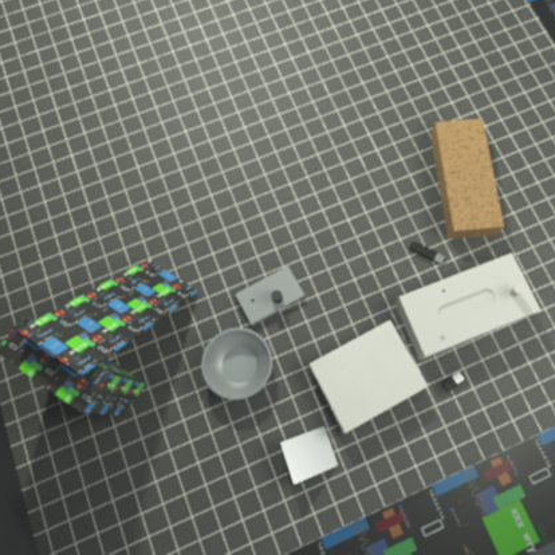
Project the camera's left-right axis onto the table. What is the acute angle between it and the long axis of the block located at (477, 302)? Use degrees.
20
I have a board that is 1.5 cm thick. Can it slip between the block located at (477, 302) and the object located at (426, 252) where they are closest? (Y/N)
Y
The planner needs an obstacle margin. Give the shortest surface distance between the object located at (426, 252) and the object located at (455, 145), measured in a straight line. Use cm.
2.9
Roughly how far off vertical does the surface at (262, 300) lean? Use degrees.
89
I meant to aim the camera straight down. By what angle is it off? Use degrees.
14
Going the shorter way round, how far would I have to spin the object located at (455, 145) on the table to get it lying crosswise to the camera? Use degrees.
86
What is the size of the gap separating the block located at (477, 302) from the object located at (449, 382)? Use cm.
3.4
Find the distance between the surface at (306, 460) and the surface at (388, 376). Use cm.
15.5
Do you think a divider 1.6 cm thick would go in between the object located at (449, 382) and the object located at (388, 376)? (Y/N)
Y
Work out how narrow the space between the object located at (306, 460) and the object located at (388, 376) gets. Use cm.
2.0
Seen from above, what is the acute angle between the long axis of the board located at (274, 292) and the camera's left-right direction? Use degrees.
29
